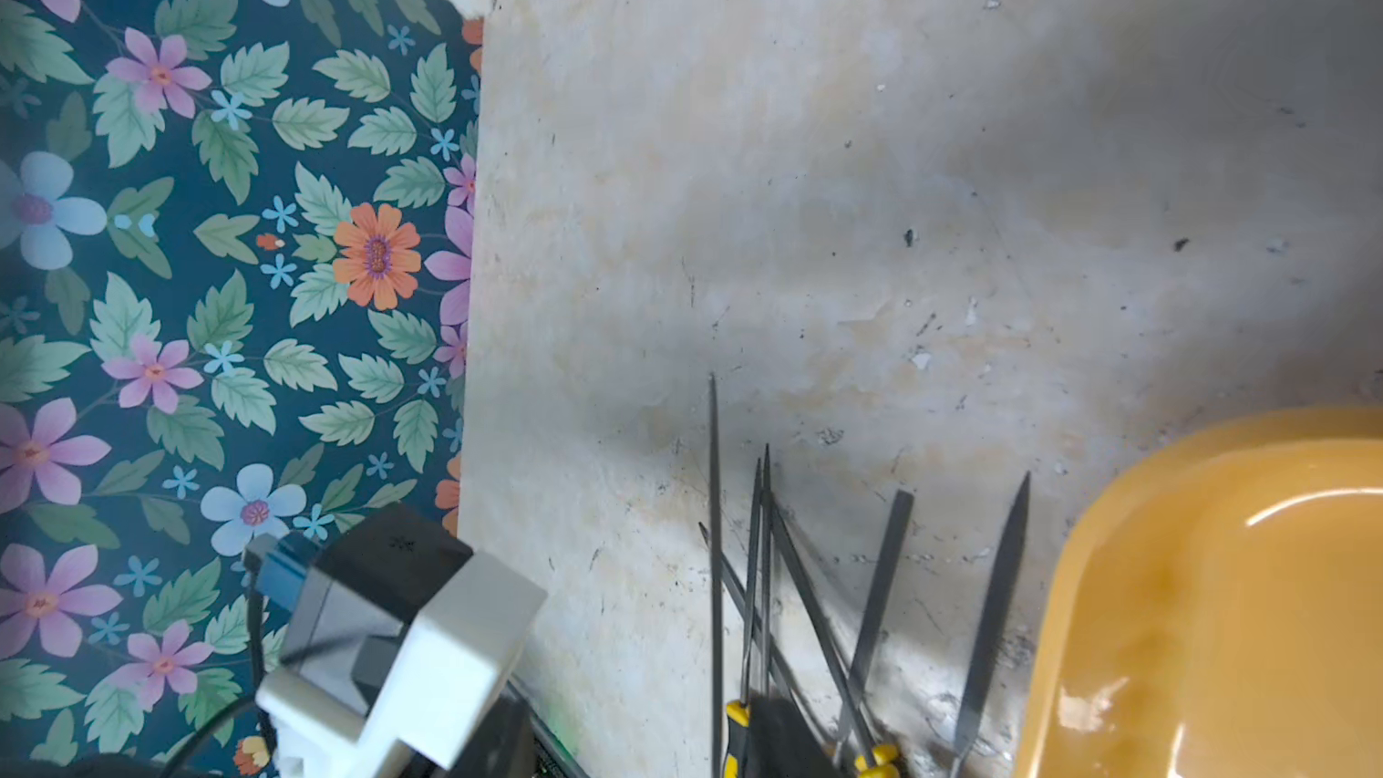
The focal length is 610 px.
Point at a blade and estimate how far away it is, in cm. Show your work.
Location: (1011, 544)
Edge pixels: (961, 756), (1026, 475)
Size in the image = sqrt((1026 - 961)**2 + (756 - 475)**2) = 288 px
Real size ~ 10.0 cm
Depth = focal length * real size / size in the image = 610 * 10.0 / 288 = 21.2 cm
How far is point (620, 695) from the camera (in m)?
0.396
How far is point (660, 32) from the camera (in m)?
0.378
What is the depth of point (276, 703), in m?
0.111
